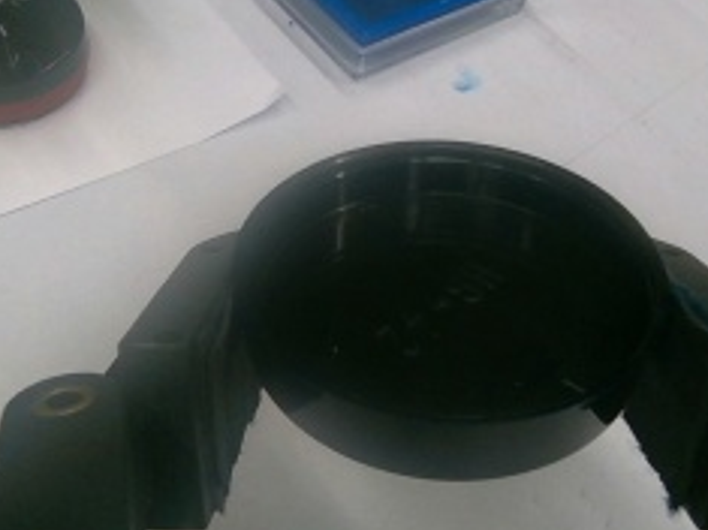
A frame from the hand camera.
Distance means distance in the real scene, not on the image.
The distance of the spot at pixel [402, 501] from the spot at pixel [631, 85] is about 18.2 centimetres.
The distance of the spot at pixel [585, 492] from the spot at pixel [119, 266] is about 13.2 centimetres.
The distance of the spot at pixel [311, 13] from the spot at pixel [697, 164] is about 14.6 centimetres.
